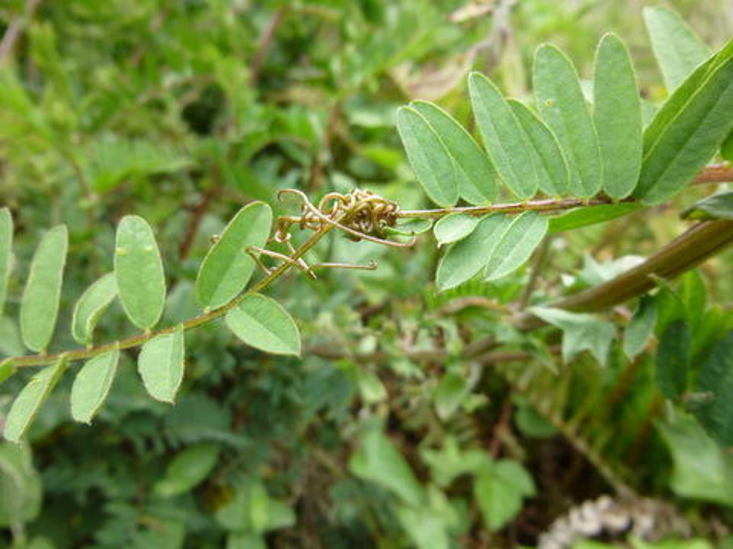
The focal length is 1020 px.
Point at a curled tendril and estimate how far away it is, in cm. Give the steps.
Position in the image: (344, 215)
Endpoints: (280, 217), (414, 238)
Size in the image = √((414 - 280)² + (238 - 217)²) = 136 px
Real size ≈ 1.9 cm
Depth = focal length × real size / size in the image = 1020 × 1.9 / 136 = 14.2 cm
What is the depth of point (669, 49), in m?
0.15
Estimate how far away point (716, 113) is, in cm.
13.0
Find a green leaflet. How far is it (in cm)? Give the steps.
Position in the image: (617, 116)
Endpoints: (610, 34), (623, 197)
Size in the image = √((623 - 610)² + (197 - 34)²) = 164 px
Real size ≈ 2.2 cm
Depth = focal length × real size / size in the image = 1020 × 2.2 / 164 = 13.7 cm
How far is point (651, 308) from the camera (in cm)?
15.8
